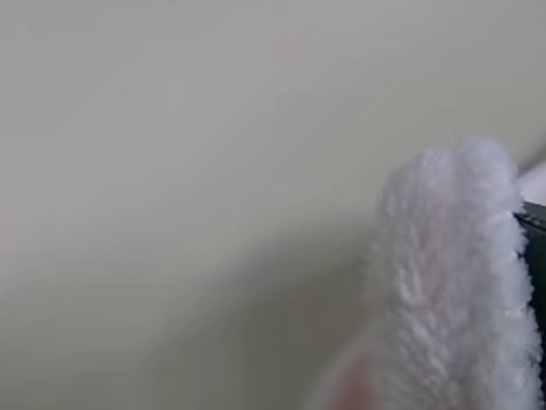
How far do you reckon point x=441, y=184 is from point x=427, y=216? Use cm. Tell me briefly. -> Point x=441, y=184 and point x=427, y=216 are 0.5 cm apart.
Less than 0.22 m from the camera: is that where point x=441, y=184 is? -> yes
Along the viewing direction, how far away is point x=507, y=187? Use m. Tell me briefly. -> The z-distance from the camera to point x=507, y=187 is 0.088 m.
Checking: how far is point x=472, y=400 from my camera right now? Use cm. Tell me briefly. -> In this image, the depth of point x=472, y=400 is roughly 7.9 cm.
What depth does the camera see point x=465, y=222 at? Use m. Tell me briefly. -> Point x=465, y=222 has a depth from the camera of 0.087 m.
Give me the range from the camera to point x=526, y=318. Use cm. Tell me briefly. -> In this image, the depth of point x=526, y=318 is roughly 8.0 cm.
